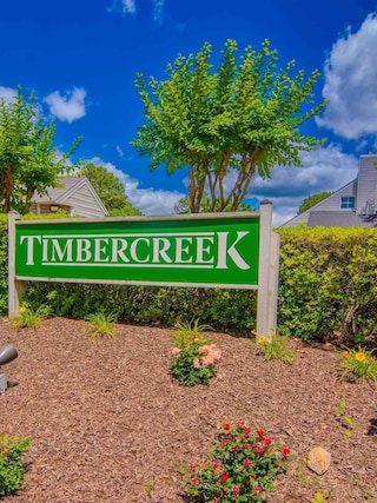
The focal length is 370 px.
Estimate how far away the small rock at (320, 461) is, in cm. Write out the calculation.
Edges: (319, 446), (319, 475)
Actual size ~ 17.8 cm
Apparent size = 475 - 446 = 29 px
Depth = focal length * actual size / apparent size = 370 * 17.8 / 29 = 227.1 cm
